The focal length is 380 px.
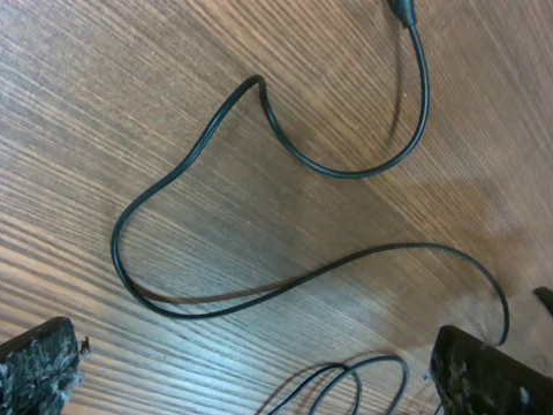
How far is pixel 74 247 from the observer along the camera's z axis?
0.178m

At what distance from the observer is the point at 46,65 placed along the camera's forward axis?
14.2 centimetres

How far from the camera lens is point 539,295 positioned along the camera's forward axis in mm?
283

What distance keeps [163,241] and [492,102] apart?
8.55 inches

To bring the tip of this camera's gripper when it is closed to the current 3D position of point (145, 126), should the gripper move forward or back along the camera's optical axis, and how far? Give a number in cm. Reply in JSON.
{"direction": "forward", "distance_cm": 7.2}

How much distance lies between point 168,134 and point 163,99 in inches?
0.63

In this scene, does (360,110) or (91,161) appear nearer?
(91,161)

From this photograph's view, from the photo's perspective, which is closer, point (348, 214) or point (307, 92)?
point (307, 92)

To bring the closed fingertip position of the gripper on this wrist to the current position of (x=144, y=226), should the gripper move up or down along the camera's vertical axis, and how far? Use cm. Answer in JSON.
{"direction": "up", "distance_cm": 2.4}

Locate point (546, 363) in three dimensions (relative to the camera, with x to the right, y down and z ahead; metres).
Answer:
(0.320, 0.185, 0.452)

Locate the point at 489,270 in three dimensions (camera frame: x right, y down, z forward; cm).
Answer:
(17.9, 5.3, 32.1)

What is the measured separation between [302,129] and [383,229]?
0.097 metres

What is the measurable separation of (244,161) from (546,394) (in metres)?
0.153

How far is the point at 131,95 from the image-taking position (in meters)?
0.159

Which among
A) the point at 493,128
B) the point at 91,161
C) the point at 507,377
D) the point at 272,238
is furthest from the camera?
the point at 493,128

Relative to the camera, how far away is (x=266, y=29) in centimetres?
16.8

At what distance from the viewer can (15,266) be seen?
171mm

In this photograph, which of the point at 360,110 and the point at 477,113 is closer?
the point at 360,110

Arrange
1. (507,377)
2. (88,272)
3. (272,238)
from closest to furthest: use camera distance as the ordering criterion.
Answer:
(507,377)
(88,272)
(272,238)

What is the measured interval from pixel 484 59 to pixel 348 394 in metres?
0.277

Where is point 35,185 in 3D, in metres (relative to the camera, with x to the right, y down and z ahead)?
(-0.107, -0.010, 0.160)

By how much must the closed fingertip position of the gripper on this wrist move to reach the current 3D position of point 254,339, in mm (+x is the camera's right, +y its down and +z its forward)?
(-10, 56, 158)

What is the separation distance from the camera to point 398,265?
27.4 cm

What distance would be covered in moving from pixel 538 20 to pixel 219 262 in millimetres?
234

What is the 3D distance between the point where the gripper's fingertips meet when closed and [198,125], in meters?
0.113

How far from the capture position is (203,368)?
0.812ft

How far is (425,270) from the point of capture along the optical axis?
288mm
